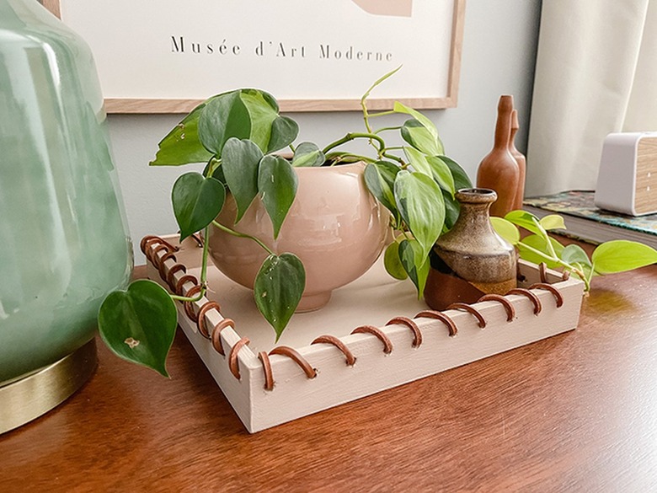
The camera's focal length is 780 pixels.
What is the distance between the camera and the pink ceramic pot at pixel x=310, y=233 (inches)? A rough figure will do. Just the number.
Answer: 24
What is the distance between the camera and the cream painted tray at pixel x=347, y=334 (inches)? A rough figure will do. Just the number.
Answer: 26
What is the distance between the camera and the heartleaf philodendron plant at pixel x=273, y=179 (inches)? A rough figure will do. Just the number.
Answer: 22
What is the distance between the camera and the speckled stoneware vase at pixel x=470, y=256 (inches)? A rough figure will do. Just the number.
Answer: 26
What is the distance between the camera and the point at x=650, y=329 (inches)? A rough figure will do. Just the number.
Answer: 28
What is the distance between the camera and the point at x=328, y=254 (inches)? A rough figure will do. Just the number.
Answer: 25
